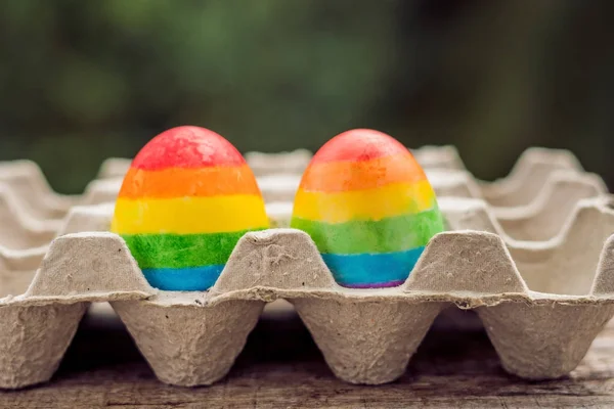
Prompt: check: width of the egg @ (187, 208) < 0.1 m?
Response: Yes.

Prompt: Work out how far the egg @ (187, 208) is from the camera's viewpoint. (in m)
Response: About 0.338 m.

